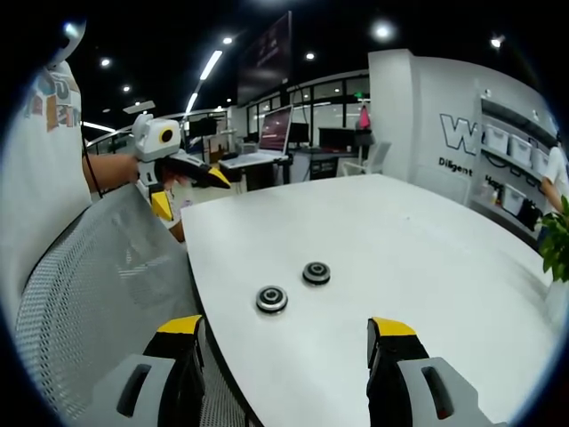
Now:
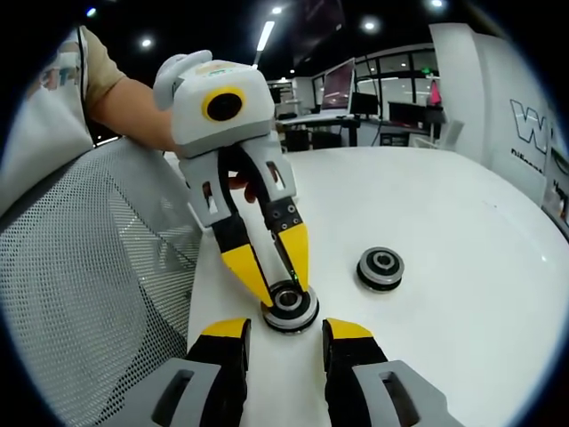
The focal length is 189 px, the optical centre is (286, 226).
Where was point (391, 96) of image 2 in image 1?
[322, 121]
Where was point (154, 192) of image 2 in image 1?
[149, 237]
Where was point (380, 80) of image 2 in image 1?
[313, 106]
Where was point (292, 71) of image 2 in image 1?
[228, 100]
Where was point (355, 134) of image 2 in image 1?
[288, 170]
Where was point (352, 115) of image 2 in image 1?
[287, 156]
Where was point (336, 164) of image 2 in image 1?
[276, 202]
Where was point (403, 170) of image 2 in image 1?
[329, 202]
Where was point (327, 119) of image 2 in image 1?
[265, 162]
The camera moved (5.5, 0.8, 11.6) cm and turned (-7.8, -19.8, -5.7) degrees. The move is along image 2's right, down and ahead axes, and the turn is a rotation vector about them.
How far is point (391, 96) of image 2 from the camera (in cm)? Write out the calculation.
Match in image 1: (322, 121)
Lens distortion: too large to triangulate
Depth ≈ 234.3 cm
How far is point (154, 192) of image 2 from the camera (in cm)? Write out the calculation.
Match in image 1: (149, 237)
Lens distortion: too large to triangulate
Depth ≈ 22.5 cm
